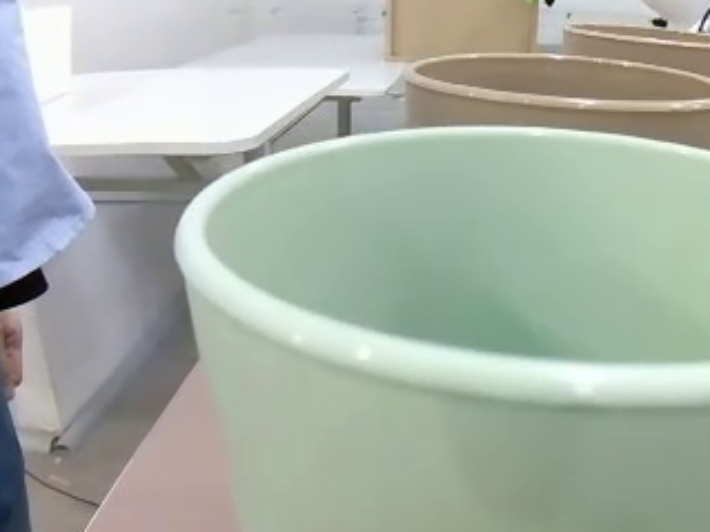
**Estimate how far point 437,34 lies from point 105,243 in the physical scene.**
104 centimeters.

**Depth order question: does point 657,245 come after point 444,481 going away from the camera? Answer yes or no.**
Yes.

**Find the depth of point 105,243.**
214 centimeters.

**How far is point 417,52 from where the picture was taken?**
207 centimeters.

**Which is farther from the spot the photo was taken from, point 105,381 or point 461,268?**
Point 105,381.

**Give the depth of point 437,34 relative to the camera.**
204 centimeters.

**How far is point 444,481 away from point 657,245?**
7 centimeters.

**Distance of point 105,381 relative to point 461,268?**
216 centimeters.

